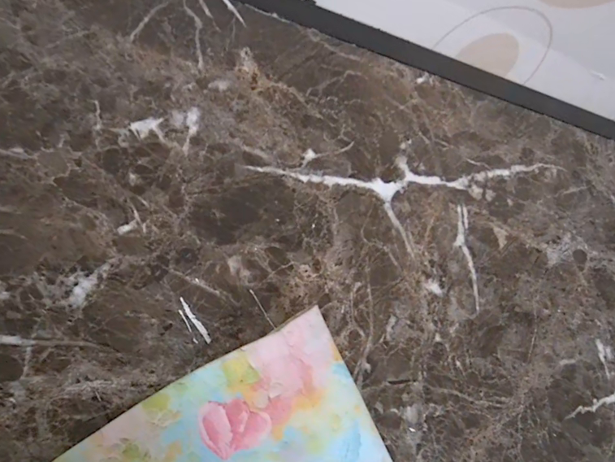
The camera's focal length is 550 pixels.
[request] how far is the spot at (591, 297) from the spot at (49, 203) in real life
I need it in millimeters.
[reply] ~402 mm
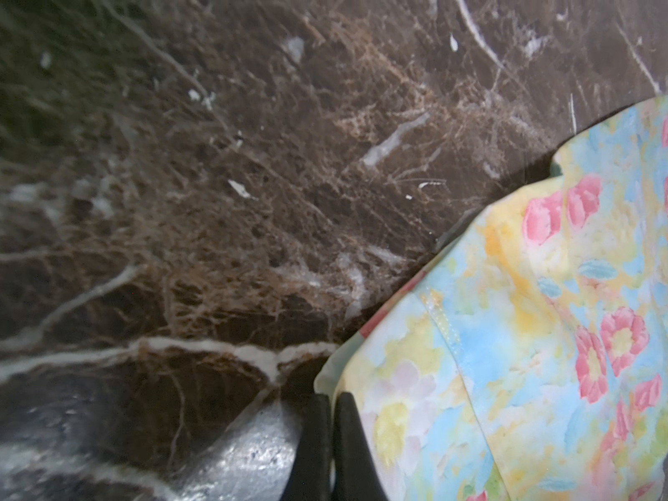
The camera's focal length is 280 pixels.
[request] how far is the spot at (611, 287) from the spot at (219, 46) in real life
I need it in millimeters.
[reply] ~275 mm
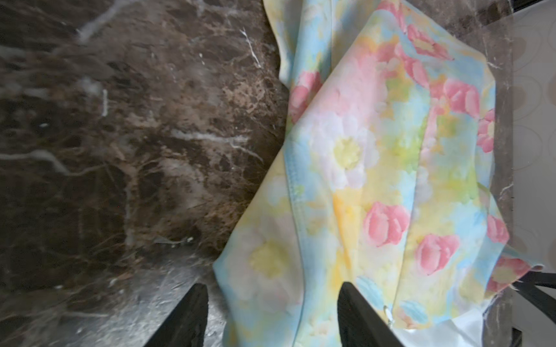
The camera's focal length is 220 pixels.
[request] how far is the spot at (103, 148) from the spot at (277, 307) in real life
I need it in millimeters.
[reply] ~113 mm
